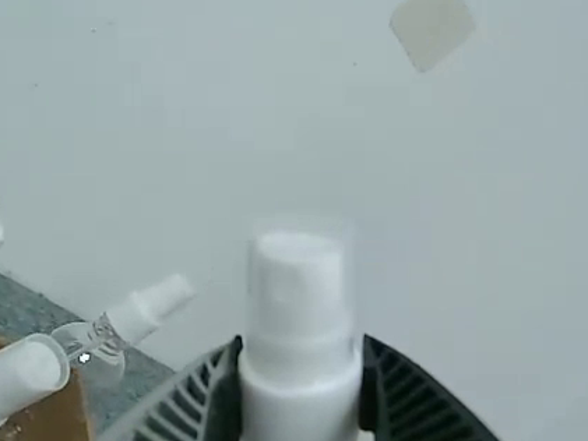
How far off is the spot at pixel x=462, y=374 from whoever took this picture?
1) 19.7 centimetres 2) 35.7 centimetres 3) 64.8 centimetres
3
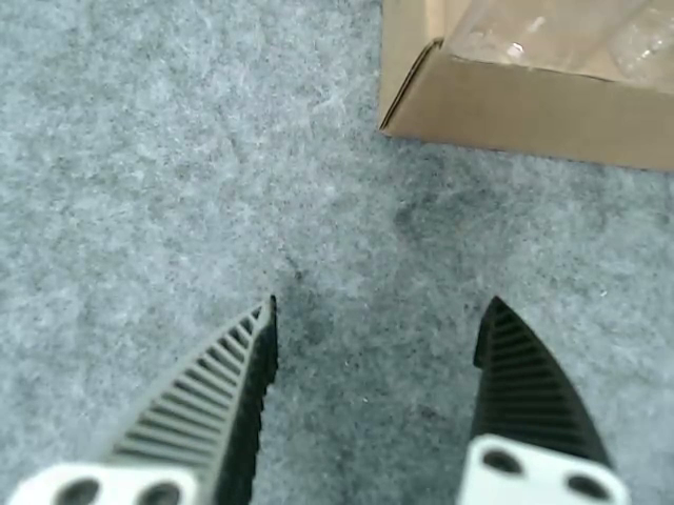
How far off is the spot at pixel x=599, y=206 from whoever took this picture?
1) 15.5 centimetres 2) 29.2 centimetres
1
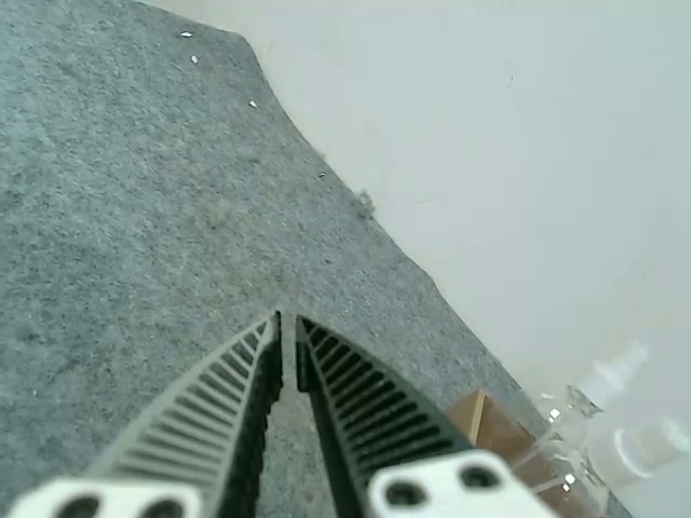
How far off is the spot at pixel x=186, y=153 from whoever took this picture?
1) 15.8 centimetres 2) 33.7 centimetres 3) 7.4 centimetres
2
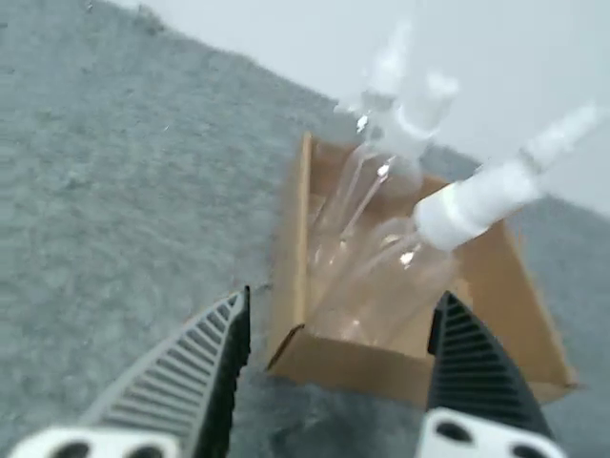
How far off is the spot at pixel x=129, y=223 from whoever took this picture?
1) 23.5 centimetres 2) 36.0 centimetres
1
